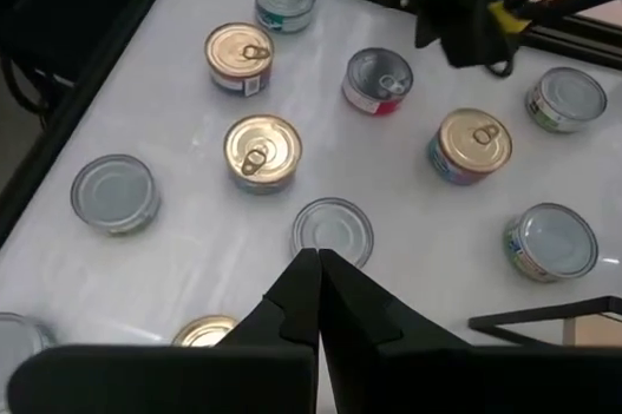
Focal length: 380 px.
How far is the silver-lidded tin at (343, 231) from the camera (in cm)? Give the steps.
True size ~ 8.2 cm
Edges: (295, 220), (373, 238)
Size in the image = sqrt((373 - 295)**2 + (238 - 220)**2) = 80 px
Distance from the camera = focal length * true size / size in the image = 380 * 8.2 / 80 = 38.9 cm
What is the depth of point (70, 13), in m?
0.857
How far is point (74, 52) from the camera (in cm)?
82.1
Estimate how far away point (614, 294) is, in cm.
42.8
